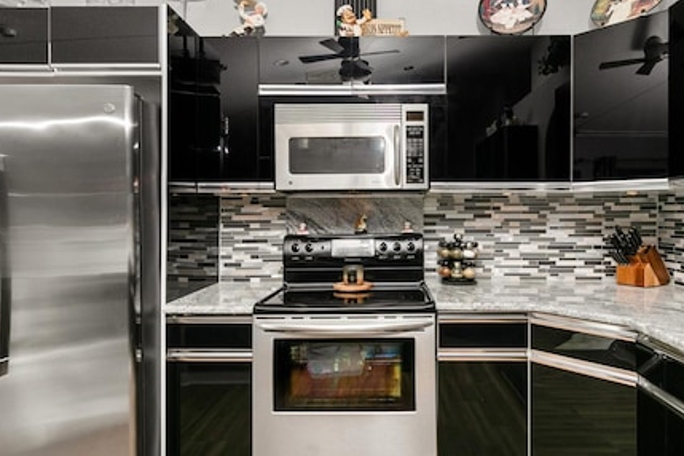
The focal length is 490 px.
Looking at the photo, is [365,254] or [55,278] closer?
[55,278]

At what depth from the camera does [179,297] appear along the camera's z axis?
7.56 ft

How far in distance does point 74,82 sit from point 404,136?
1498 mm

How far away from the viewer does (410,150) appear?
2241mm

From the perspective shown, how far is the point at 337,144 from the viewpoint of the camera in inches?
90.0

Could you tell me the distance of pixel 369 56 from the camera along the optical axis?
231 centimetres

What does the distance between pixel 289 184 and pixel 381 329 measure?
0.80 meters

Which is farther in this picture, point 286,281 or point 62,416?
point 286,281

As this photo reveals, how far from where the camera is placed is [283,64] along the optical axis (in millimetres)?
2352

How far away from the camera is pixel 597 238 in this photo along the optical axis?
8.46 ft

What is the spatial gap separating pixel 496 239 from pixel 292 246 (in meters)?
1.10

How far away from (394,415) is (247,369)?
0.64 meters

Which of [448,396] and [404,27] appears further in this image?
[404,27]

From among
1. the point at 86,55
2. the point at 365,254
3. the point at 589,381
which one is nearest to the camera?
the point at 589,381

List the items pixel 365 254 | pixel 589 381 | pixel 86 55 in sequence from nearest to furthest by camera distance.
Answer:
1. pixel 589 381
2. pixel 86 55
3. pixel 365 254

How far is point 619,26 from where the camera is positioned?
6.61 ft

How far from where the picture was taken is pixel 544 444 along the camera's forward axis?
196 cm

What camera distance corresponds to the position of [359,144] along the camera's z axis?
7.46 feet

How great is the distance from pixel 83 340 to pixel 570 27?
9.02ft

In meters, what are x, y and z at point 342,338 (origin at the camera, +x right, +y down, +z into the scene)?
(0.01, 0.45, 2.04)

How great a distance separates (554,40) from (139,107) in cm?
184

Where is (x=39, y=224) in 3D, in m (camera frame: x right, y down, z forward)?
(-1.11, -0.02, 1.92)

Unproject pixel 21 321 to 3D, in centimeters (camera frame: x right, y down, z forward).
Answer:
(-117, 34, 194)
